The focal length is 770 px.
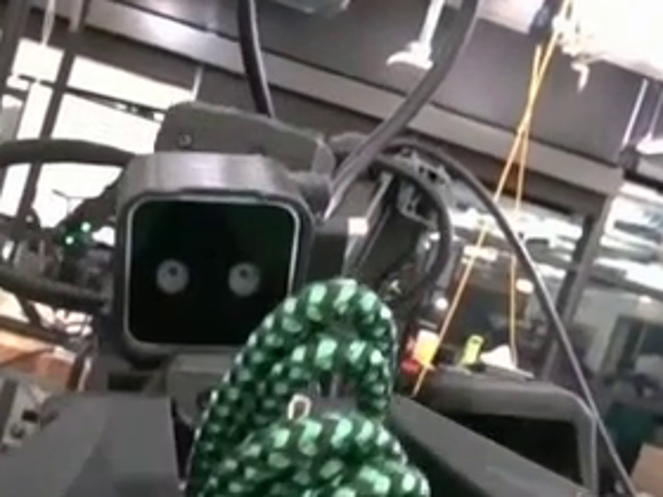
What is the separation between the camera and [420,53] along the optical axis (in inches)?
163.63

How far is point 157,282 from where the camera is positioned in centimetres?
17.9

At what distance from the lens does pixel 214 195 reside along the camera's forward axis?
177 mm

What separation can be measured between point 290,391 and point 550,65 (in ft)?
15.124

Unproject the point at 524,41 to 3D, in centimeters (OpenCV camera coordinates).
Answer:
(98.0, -108.0, 439.2)

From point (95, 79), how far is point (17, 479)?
3798 mm

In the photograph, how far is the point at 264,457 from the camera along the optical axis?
3.07 inches

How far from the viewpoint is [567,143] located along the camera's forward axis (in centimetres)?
451.0

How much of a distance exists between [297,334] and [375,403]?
1.2 cm

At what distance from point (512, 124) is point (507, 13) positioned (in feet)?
1.868

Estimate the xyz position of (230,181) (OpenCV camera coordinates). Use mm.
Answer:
(-24, -16, 180)

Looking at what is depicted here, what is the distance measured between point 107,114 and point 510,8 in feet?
7.096

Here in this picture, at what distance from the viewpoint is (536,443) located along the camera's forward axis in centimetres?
20.1

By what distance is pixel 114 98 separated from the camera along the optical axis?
3646mm

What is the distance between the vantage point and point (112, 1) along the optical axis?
3.612 m

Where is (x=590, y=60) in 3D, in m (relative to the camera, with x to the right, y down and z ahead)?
(1.345, -0.993, 4.512)

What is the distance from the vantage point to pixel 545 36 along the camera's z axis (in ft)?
14.370
